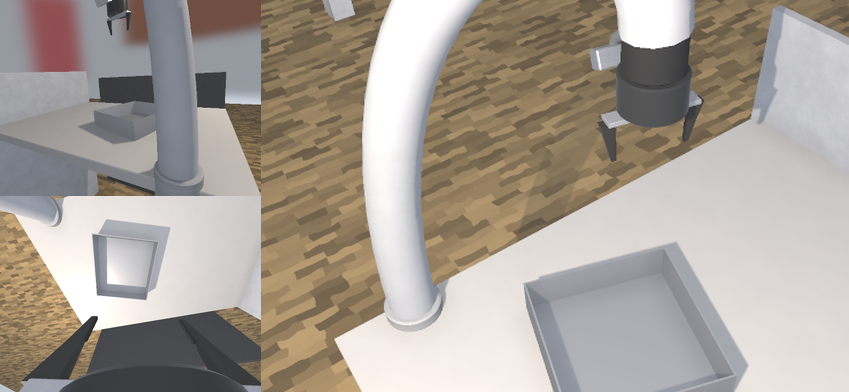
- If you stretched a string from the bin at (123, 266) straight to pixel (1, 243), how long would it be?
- 169.7 cm
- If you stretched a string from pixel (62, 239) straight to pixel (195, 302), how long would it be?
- 69.0 cm
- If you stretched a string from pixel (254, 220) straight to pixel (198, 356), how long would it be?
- 63.5 cm
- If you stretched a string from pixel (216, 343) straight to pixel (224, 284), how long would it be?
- 34.1 cm
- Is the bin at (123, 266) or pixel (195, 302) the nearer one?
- The bin at (123, 266)
